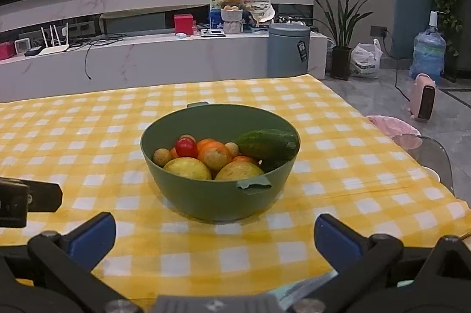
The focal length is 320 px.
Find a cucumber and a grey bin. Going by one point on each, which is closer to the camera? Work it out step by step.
Cucumber: at (271, 144), depth ≈ 34.9 cm
Grey bin: at (288, 40), depth ≈ 170.5 cm
Compare the depths: 34.9 < 170.5
Answer: cucumber
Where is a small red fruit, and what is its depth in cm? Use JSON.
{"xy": [186, 148], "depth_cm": 40.7}
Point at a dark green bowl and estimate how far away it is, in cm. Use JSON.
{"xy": [207, 200], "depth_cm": 33.0}
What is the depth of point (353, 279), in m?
0.065
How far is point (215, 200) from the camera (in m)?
0.329
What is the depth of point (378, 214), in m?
0.363
